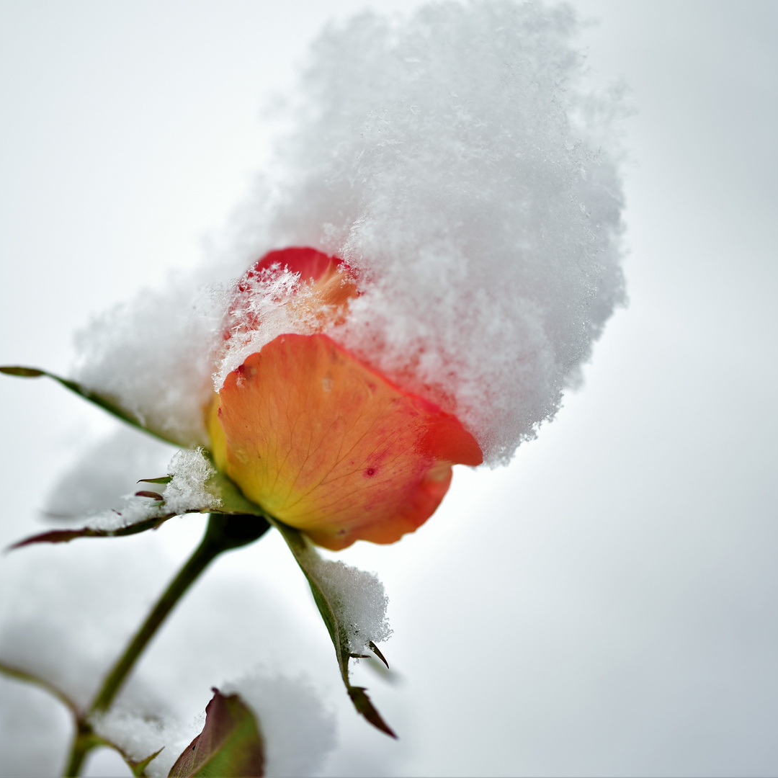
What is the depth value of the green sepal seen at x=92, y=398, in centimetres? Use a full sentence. The estimated depth of the green sepal seen at x=92, y=398 from the camera is 11.7 cm.
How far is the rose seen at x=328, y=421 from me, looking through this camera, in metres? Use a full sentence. The rose seen at x=328, y=421 lies at roughly 0.093 m from the camera.
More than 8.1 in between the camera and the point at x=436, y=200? No.
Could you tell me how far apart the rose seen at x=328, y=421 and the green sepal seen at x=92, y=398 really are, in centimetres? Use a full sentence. Taking depth into account, the rose seen at x=328, y=421 and the green sepal seen at x=92, y=398 are 4.1 cm apart.
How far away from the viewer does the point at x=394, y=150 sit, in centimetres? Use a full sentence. Looking through the camera, the point at x=394, y=150 is about 9.1 cm away.
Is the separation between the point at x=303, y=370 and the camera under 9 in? Yes.
